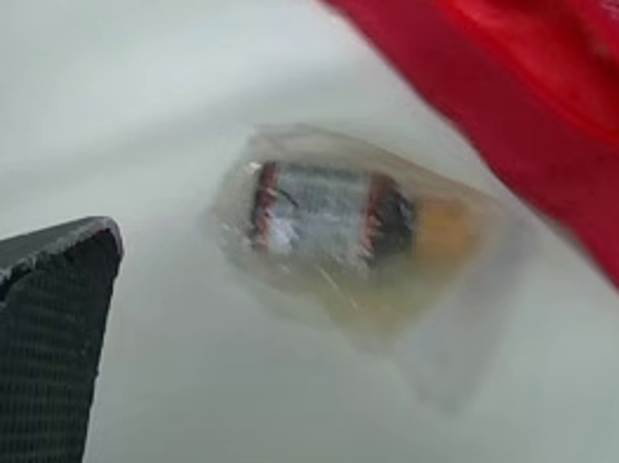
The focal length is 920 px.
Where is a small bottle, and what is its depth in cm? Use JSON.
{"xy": [337, 219], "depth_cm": 26.3}
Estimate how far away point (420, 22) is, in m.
0.32
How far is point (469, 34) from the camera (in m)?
0.31
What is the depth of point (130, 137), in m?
0.29
